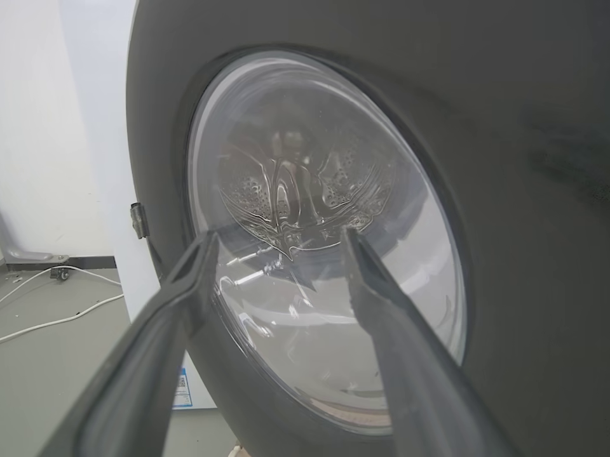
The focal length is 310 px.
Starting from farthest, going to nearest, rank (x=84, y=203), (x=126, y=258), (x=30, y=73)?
(x=84, y=203)
(x=30, y=73)
(x=126, y=258)

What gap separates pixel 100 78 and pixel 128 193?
0.142 meters

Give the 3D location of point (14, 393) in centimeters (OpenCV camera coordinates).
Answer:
(-64.5, 37.1, 63.7)

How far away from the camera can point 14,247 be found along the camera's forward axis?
1.021m

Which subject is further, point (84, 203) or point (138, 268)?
point (84, 203)

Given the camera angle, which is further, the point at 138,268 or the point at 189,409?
the point at 189,409

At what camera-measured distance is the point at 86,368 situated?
70.7cm

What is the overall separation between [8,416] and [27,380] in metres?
0.093

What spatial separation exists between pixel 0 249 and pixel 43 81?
61.3 cm

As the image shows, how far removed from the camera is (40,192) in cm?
95.0

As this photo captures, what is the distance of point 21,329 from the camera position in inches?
32.00

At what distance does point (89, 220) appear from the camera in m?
1.010

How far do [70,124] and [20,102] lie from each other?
0.490ft

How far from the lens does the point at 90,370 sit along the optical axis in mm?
694

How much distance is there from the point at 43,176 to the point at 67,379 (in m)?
0.644

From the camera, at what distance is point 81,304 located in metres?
0.915

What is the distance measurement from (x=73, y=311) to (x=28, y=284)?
0.286 metres

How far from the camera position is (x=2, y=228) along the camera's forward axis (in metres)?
0.977

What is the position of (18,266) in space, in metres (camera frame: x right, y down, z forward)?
(-1.032, 0.141, 1.038)

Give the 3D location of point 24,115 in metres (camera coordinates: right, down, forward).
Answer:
(-0.833, -0.335, 0.841)

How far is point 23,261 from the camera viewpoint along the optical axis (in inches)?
40.18

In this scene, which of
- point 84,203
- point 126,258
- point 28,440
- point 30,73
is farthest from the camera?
point 84,203
